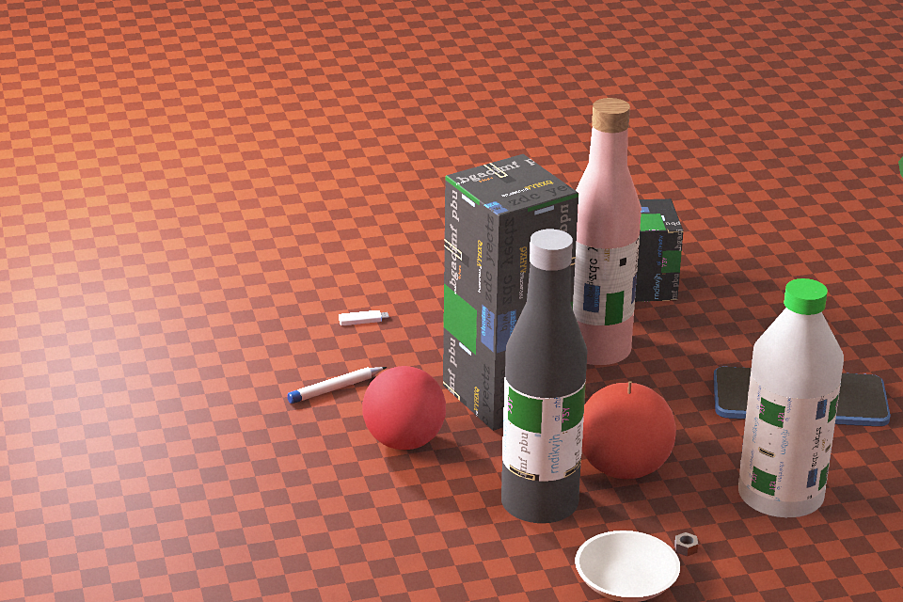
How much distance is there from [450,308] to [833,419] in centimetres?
32.5

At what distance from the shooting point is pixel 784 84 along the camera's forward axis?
214.8 cm

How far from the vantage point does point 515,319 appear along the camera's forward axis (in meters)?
1.525

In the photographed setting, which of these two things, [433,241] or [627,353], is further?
[433,241]

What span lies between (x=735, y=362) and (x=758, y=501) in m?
0.209

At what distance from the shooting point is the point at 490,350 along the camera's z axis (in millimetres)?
1535

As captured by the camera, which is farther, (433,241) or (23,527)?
(433,241)

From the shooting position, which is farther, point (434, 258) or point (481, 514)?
point (434, 258)

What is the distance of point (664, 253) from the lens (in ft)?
5.645

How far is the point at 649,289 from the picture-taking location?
1739 millimetres

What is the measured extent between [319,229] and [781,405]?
1.917 ft

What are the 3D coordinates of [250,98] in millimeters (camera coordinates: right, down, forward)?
(-219, -221, 2101)

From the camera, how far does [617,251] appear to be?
159.9cm

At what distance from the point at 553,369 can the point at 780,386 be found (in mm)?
170

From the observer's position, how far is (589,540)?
1.419 meters

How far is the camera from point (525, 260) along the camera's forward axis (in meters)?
1.501

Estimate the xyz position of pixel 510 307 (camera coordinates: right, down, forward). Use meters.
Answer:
(0.046, 0.005, 1.515)
